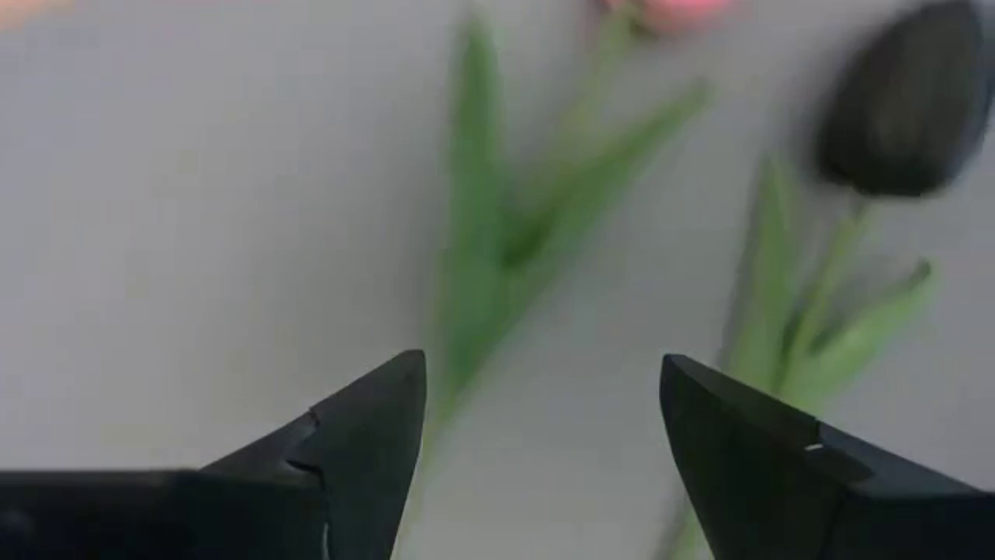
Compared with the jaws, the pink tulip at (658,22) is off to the right.
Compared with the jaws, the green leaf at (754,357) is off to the right.
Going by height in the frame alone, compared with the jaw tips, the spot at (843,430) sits lower.
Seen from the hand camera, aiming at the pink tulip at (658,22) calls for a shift up.
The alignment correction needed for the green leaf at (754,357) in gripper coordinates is 0.069 m right and 0.020 m down.
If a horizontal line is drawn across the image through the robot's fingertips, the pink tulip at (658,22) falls above it.
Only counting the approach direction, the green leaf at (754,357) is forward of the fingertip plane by 0.042 m.
